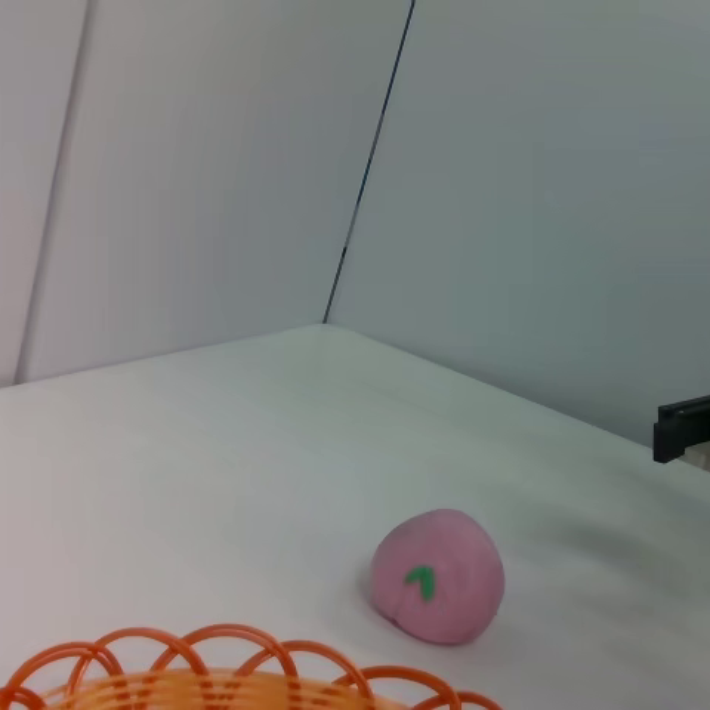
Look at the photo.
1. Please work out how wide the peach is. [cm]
approx. 6.5 cm
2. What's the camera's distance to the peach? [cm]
approx. 40.9 cm
